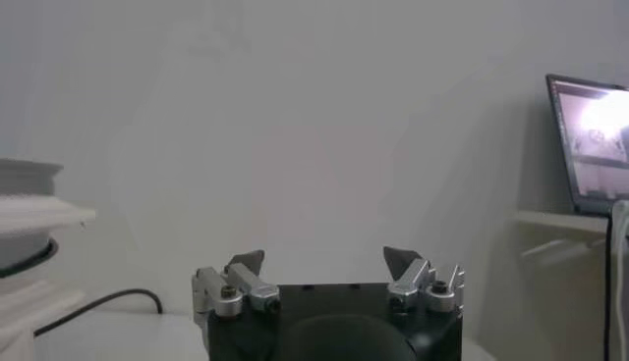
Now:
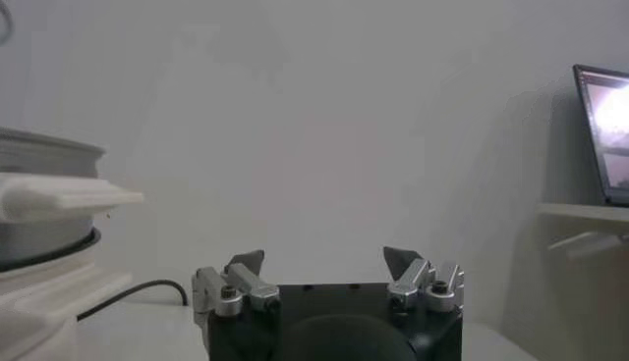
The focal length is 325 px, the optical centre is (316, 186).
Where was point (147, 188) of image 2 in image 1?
[122, 196]
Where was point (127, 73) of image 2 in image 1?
[101, 80]
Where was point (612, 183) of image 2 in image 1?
[581, 192]
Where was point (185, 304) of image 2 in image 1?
[160, 312]
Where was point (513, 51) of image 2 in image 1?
[488, 60]
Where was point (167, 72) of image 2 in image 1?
[143, 79]
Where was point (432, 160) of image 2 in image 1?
[409, 168]
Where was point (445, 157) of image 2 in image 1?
[421, 165]
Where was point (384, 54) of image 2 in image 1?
[361, 63]
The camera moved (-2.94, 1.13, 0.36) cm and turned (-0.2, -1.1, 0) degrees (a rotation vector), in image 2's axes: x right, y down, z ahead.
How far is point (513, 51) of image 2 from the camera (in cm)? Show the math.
Match in image 1: (488, 60)
Lens distortion: small
Without the rotation = (488, 60) rotated by (0.2, 1.1, 0) degrees = (496, 57)
Disparity in x = 496 − 513 = -17 px
Pixels from centre = 496 − 316 = 180 px
Depth = (focal length × move right − pixels from centre × move ahead) / disparity = (325 × (-2.94) − 180 × 0.36) / (-17) = (-955.5 − 64.8) / (-17) = -1020.3 / (-17) = 60.0 cm
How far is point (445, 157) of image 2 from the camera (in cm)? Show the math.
Match in image 1: (421, 165)
Lens distortion: small
Without the rotation = (421, 165) rotated by (0.2, 1.1, 0) degrees = (428, 164)
Disparity in x = 428 − 445 = -17 px
Pixels from centre = 428 − 316 = 112 px
Depth = (focal length × move right − pixels from centre × move ahead) / disparity = (325 × (-2.94) − 112 × 0.36) / (-17) = (-955.5 − 40.32) / (-17) = -995.82 / (-17) = 58.6 cm
